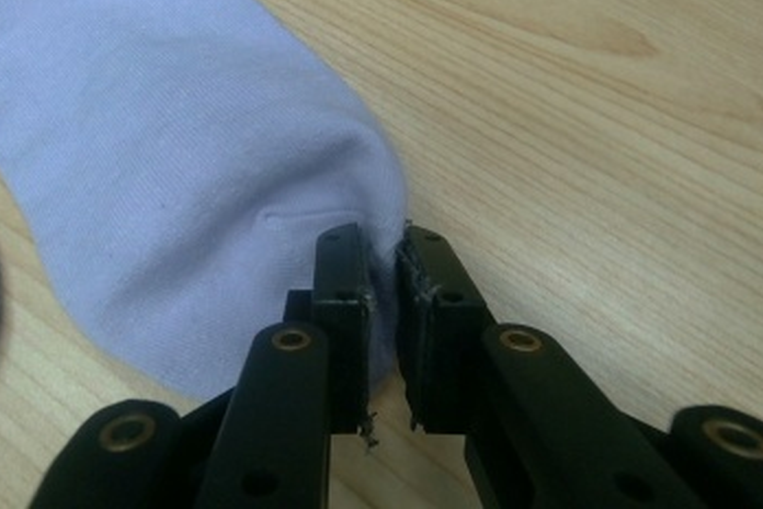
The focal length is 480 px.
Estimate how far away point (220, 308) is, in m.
0.095
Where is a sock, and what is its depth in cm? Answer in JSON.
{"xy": [187, 148], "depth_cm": 9.8}
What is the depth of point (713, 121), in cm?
12.5
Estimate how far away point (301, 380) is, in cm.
6.2
